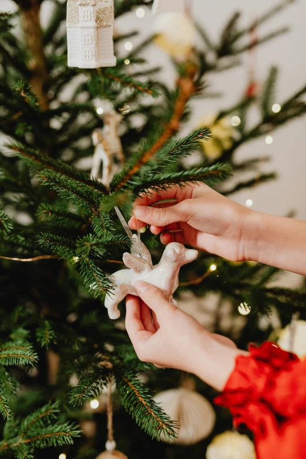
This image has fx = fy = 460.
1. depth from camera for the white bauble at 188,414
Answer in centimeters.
64.6 centimeters.
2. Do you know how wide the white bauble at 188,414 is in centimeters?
8.3 centimeters.
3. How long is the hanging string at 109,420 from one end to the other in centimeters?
8.0 centimeters.
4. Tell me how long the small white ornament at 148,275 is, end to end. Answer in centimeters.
9.8 centimeters.
